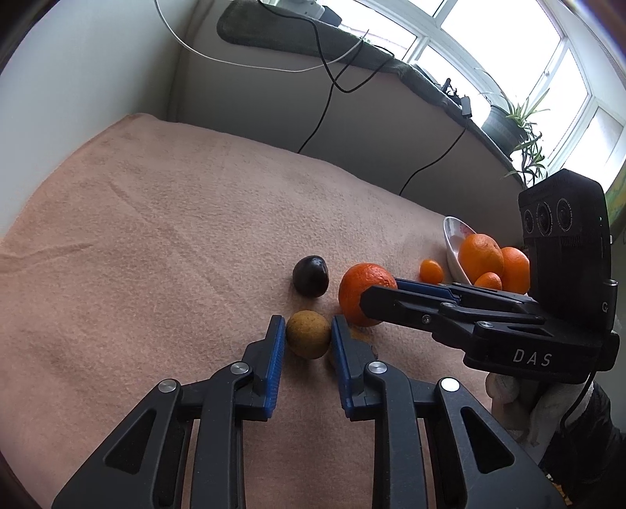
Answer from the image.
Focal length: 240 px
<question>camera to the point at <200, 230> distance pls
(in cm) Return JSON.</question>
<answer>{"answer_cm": 15.4}</answer>
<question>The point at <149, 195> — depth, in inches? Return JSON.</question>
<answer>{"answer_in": 5.9}</answer>
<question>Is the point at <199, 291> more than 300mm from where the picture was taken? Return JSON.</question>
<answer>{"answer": false}</answer>
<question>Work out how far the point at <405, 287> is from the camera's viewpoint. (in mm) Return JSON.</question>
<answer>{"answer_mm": 158}</answer>
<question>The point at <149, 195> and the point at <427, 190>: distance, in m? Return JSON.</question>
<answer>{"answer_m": 0.545}</answer>
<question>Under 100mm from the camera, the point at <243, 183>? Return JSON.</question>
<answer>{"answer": false}</answer>
